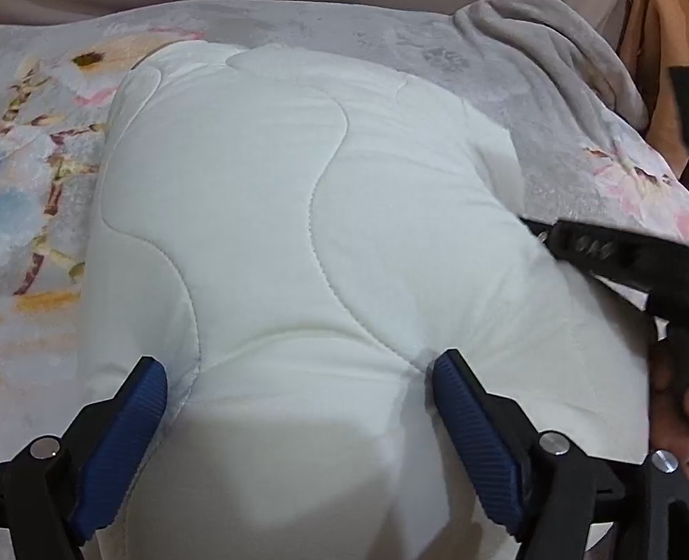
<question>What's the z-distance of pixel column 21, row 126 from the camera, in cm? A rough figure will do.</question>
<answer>~30cm.</answer>
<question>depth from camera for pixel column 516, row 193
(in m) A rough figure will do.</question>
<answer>~0.25m.</answer>
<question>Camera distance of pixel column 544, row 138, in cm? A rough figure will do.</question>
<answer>~46cm.</answer>
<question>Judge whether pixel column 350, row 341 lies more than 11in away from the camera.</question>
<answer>No.</answer>
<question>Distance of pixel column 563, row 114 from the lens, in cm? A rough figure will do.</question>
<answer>~50cm.</answer>
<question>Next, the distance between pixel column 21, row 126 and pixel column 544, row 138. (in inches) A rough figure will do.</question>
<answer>~23in.</answer>
